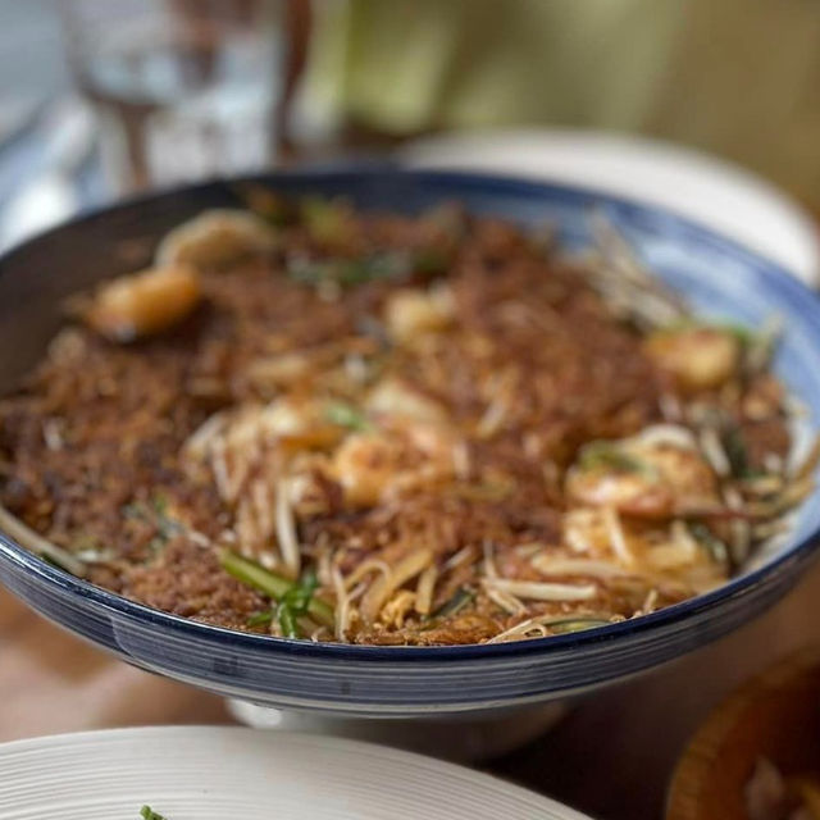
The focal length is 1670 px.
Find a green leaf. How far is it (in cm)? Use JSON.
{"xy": [277, 586], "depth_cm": 47.0}
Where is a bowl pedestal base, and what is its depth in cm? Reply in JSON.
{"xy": [417, 729], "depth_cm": 49.6}
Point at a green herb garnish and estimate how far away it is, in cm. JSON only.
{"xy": [350, 269], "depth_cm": 64.7}
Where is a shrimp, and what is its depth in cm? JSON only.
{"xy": [642, 478], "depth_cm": 52.0}
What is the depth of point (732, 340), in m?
0.600
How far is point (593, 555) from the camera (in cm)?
49.0
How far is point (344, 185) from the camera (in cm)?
66.9
